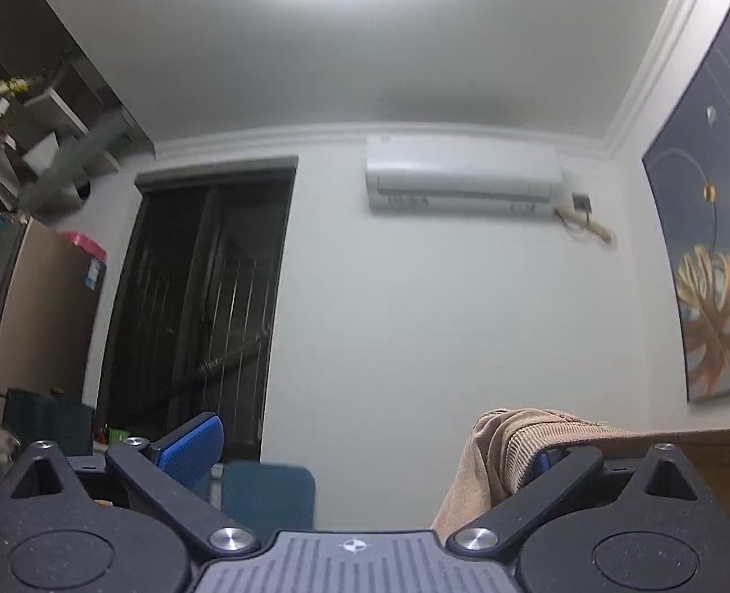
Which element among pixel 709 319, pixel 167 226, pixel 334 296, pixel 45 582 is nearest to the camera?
pixel 45 582

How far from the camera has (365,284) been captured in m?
1.690

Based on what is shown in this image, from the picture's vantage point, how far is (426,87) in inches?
61.29

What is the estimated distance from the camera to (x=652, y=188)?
50.28 inches

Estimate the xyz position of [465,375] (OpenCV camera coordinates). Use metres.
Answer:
(0.374, 0.294, 1.520)

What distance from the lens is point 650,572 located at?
41mm

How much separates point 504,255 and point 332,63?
1045 millimetres

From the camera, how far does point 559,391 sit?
1.454 meters

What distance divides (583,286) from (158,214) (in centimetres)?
214.2

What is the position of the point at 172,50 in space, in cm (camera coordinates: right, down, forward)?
(-77.3, -101.8, 137.0)

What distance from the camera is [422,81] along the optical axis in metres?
1.526

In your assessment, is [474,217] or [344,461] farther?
[474,217]

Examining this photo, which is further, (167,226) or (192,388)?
(167,226)

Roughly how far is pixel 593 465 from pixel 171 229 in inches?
89.31

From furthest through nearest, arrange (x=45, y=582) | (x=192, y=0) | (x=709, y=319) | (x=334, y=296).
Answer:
(x=334, y=296)
(x=192, y=0)
(x=709, y=319)
(x=45, y=582)

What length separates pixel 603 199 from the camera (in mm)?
1678

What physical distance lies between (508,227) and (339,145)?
2.906 feet

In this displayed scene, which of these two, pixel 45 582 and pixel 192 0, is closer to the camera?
pixel 45 582

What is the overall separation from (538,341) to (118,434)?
1.895 meters

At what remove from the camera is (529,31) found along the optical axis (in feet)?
3.972

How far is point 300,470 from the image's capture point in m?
1.462

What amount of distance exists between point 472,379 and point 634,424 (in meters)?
0.713

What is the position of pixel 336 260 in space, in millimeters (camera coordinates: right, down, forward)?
(-116, -148, 1741)
